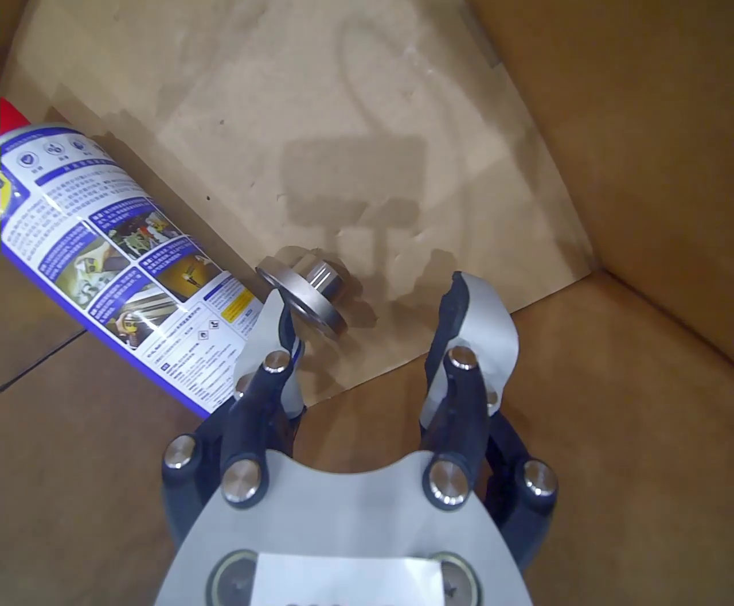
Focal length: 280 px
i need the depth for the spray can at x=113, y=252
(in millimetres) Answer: 105 mm
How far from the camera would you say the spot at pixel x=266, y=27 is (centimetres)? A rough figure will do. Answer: 11 cm
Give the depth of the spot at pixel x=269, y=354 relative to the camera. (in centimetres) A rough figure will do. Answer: 9 cm
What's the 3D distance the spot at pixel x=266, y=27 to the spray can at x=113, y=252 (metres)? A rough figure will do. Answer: 0.11 m
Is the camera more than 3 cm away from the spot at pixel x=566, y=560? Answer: yes
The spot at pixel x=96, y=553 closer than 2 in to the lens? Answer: no
